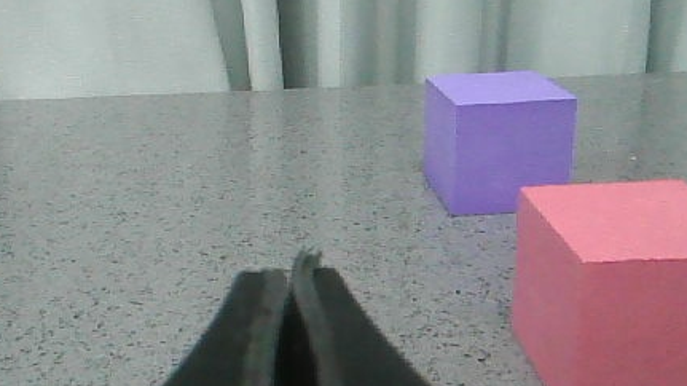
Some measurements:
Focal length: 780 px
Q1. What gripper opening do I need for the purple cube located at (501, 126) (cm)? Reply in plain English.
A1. 8.0 cm

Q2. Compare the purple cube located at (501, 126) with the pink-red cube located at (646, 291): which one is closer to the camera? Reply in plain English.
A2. Should be the pink-red cube.

